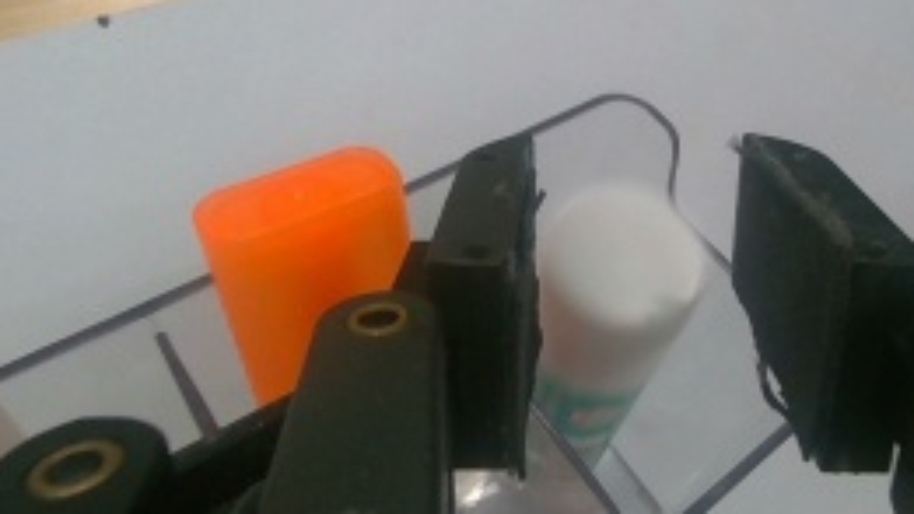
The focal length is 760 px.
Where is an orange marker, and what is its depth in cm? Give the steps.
Position in the image: (306, 229)
Endpoints: (221, 303), (407, 241)
Size in pixels = √((407 − 221)² + (303 − 241)²) = 196 px
Physical size ≈ 2.4 cm
Depth = focal length × physical size ÷ size in pixels = 760 × 2.4 ÷ 196 = 9.3 cm
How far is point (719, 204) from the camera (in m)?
0.263
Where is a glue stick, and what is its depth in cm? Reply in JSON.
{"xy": [618, 257], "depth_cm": 9.7}
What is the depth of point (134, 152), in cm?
23.3
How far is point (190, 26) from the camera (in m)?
0.271
